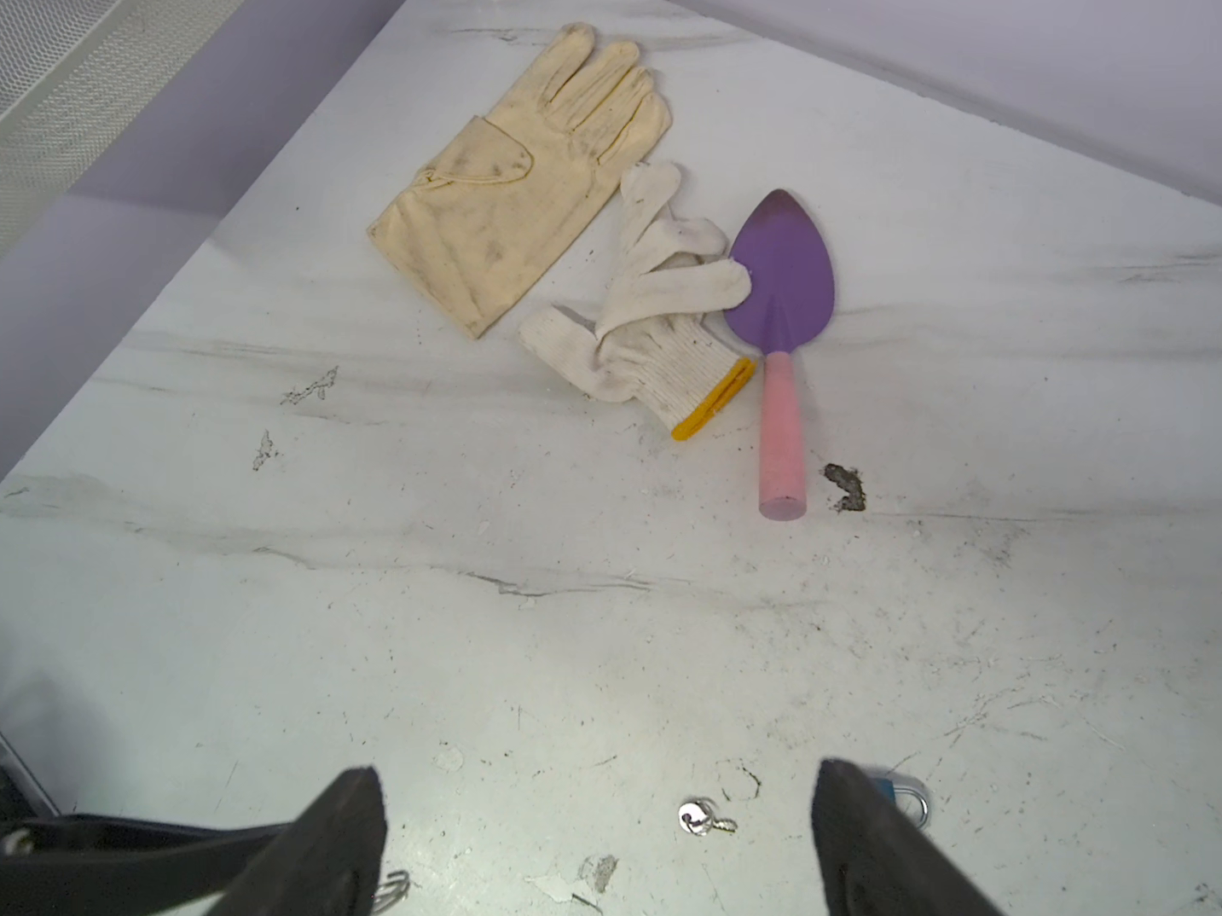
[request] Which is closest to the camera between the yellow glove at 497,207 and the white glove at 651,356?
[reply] white glove
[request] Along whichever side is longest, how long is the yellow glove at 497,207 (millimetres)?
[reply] 237
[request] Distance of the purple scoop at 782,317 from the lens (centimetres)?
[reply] 37.7
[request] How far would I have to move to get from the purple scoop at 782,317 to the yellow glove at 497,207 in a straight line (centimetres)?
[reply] 22.7
